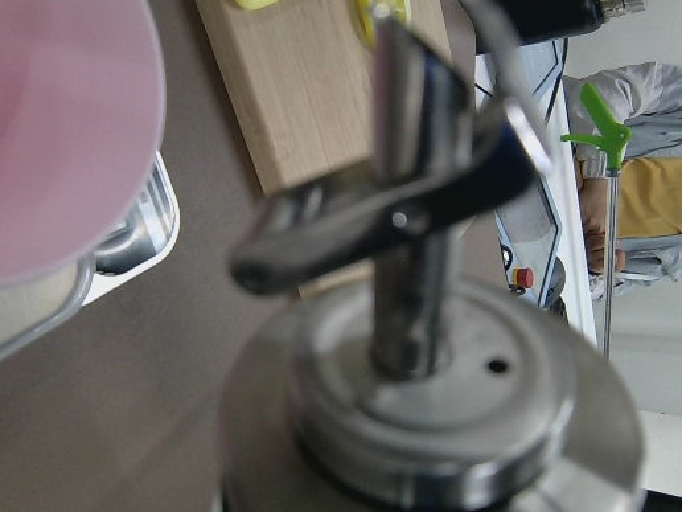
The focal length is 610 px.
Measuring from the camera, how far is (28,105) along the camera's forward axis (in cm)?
13.8

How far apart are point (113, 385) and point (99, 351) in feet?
0.053

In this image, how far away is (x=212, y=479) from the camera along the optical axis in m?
0.297

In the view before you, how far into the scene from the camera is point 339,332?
0.492 feet

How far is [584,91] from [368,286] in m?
1.081

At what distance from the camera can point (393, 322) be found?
0.435 ft

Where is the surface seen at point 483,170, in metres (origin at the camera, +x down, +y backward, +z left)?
(-0.016, -0.113, -0.026)

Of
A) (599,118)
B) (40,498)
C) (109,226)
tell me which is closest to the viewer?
(109,226)

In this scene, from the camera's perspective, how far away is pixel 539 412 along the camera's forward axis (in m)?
0.132

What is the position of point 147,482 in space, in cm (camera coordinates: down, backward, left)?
(9.8, -26.6, 8.4)

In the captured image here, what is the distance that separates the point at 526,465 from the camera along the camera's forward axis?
126 mm

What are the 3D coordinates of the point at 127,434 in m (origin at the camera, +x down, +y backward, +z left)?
(0.075, -0.258, 0.090)

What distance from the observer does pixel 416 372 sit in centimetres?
13.7

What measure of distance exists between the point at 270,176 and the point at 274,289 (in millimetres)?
197

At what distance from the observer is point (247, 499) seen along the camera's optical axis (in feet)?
0.431

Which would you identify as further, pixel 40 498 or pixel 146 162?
pixel 40 498

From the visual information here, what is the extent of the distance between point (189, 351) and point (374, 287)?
0.175 metres

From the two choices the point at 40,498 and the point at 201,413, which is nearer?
the point at 40,498

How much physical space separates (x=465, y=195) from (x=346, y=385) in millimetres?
52

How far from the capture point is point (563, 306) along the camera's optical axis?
1097 mm

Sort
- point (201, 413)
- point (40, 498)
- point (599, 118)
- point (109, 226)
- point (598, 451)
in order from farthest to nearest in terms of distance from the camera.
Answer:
point (599, 118) > point (201, 413) > point (40, 498) > point (598, 451) > point (109, 226)

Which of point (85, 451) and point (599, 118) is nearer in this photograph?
point (85, 451)

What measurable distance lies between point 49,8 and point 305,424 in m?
0.103
